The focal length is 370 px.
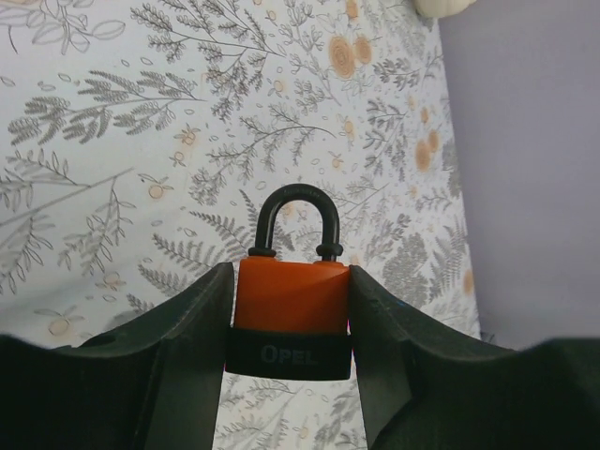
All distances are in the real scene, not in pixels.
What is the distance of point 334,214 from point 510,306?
59.0cm

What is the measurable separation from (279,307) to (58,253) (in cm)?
12.8

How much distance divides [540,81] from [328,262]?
0.505 meters

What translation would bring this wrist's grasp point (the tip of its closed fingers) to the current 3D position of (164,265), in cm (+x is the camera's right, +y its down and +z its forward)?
(-7.7, 0.5, 7.5)

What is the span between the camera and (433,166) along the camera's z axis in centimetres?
49.1

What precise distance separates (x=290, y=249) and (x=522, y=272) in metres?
0.455

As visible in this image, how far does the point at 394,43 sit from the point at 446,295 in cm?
34.1

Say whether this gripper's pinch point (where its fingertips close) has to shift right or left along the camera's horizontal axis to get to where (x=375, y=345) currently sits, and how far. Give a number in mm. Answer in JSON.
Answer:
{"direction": "right", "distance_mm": 22}

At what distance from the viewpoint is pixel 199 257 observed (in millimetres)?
241

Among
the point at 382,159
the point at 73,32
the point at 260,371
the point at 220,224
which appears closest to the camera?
the point at 260,371

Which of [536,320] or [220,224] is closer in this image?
[220,224]

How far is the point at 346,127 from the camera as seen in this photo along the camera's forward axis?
35.4 centimetres

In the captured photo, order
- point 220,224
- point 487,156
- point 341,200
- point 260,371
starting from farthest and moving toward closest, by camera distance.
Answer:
point 487,156, point 341,200, point 220,224, point 260,371

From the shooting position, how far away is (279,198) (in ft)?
0.470

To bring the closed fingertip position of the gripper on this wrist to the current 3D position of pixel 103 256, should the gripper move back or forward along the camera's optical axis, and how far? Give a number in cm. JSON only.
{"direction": "forward", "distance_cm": 5.0}

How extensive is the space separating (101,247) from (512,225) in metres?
0.568

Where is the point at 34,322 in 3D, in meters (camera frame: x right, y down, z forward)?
(-0.126, 0.046, 0.177)

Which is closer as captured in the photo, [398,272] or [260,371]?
[260,371]

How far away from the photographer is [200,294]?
108mm

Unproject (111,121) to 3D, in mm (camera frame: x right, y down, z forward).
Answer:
(-100, -59, 202)

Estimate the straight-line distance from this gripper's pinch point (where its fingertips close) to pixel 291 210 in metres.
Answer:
0.155

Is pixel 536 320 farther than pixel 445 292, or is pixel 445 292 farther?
pixel 536 320

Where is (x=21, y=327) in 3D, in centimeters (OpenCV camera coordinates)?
(-12.9, 4.7, 17.3)

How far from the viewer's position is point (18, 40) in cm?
17.2

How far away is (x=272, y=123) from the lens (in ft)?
0.938

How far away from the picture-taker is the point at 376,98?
0.391m

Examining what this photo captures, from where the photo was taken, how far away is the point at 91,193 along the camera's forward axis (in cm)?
19.5
